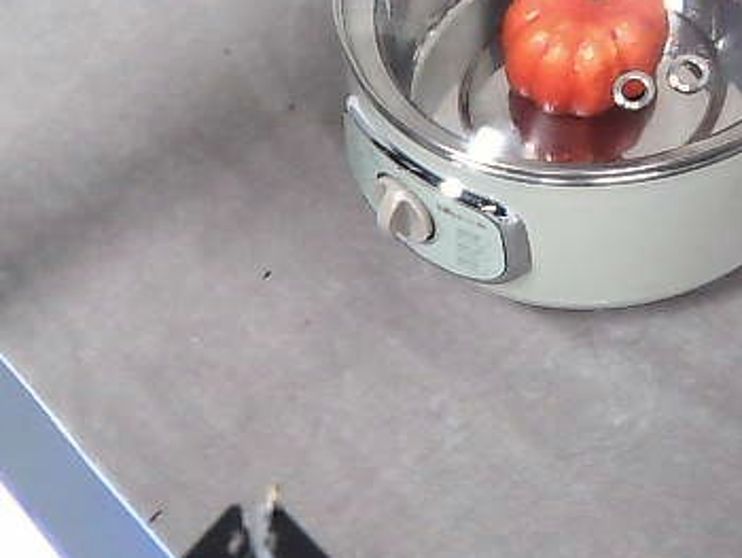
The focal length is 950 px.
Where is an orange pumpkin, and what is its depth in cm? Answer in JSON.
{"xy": [579, 28], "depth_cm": 45.9}
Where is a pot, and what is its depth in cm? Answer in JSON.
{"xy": [611, 208], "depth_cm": 41.1}
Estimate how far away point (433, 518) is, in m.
0.489
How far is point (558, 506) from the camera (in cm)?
47.5
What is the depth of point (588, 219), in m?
0.419
